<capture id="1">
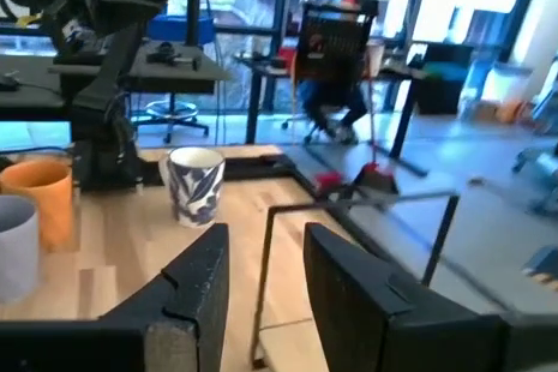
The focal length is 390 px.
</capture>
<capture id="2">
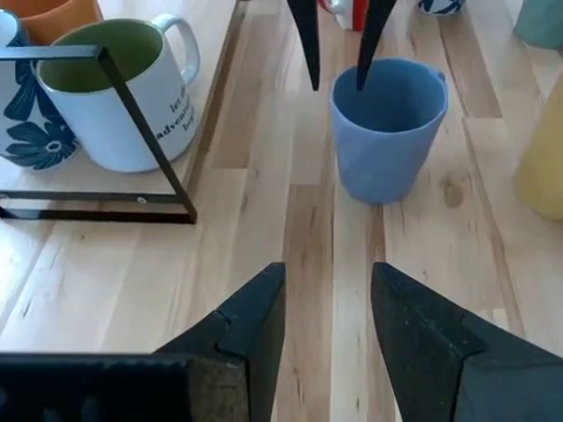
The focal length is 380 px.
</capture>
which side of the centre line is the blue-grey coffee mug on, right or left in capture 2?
Right

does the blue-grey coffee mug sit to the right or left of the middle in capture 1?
Left

